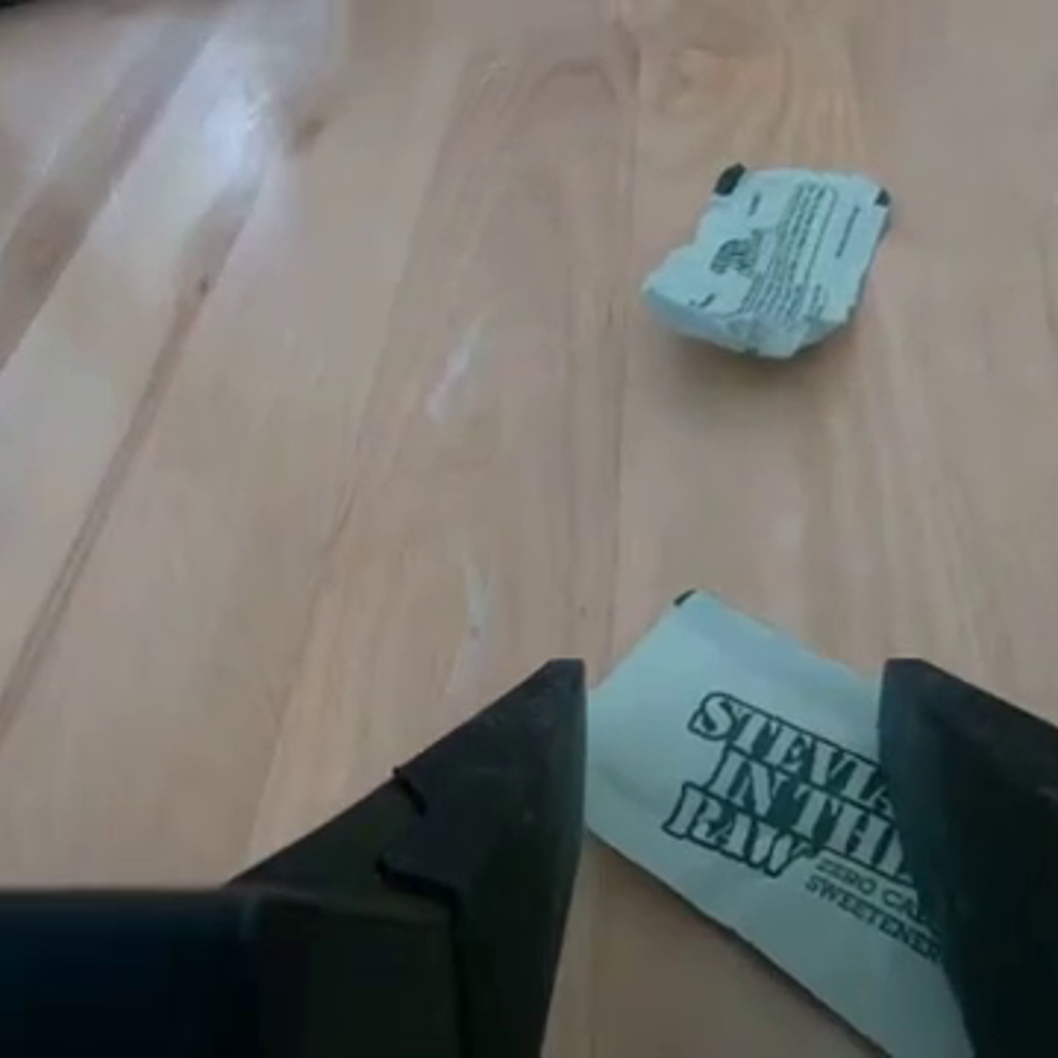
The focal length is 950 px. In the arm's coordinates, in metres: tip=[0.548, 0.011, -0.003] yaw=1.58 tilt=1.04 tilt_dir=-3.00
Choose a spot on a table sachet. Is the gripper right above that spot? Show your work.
Table sachet: pixel (797, 824)
Going straight down, the gripper lands at: (742, 731)
Error right in the picture ~ 0.006 m
Error up in the picture ~ -0.013 m
Picture right, in the arm's axes = (cos(yaw), sin(yaw)) = (cos(1.58), sin(1.58)) = (-0.009, 1.000)
Picture up, in the arm's axes = (-sin(yaw), cos(yaw)) = (-1.000, -0.009)
Move = error right * picture right + error up * picture up = 0.006 * (-0.009, 1.000) + (-0.013) * (-1.000, -0.009) = (0.013, 0.006) m
Goal = tip + move = (0.548, 0.011) + (0.013, 0.006) = (0.561, 0.017) m
Distance to move = sqrt(0.013**2 + 0.006**2) = 0.014 m
Lined up (within 0.02 m)? 0.014 < 0.02, so yes
